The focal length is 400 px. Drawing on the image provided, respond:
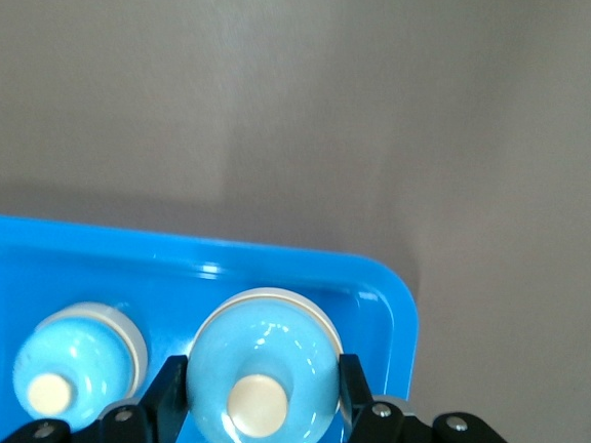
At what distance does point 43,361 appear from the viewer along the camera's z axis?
187mm

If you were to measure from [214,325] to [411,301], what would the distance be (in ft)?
0.340

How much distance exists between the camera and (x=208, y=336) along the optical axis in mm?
140

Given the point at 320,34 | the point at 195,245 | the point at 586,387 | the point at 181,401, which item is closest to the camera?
the point at 181,401

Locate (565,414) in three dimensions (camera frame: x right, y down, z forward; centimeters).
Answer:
(16.4, 11.8, 24.0)

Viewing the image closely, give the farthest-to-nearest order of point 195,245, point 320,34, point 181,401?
1. point 320,34
2. point 195,245
3. point 181,401

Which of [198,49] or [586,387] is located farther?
[586,387]

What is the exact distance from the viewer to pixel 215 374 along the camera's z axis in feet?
0.431

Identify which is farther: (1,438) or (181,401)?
(1,438)

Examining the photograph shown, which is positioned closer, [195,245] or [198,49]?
[195,245]

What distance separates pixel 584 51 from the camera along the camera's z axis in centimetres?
22.0

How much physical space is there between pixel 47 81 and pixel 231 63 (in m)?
0.104

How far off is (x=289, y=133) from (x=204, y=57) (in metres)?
0.063

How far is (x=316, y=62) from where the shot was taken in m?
0.219

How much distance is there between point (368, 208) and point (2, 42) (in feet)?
0.734

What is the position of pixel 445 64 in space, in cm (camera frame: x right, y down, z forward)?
(8.3, -8.7, 22.0)

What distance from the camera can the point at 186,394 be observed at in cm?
14.9

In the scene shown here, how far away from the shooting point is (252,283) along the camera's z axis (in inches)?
8.83

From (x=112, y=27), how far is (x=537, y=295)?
0.286m

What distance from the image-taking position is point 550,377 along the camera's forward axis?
23.8cm

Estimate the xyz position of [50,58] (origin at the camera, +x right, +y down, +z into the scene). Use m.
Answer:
(-0.136, -0.090, 0.217)

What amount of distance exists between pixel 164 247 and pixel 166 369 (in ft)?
0.234

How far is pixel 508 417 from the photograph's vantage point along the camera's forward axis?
9.44 inches
